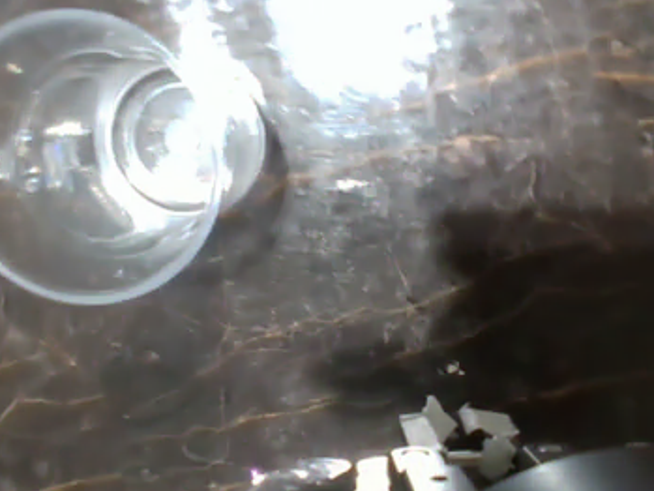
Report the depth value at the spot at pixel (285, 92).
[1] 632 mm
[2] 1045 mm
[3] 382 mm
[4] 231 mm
[3] 382 mm
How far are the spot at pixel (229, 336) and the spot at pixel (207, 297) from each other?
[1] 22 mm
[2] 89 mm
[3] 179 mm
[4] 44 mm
[1] 22 mm
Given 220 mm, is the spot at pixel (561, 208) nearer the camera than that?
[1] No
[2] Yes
[1] No
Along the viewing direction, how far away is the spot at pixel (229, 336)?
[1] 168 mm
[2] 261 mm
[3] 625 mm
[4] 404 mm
[4] 404 mm
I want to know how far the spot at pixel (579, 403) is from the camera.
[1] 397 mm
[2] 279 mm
[1] 397 mm
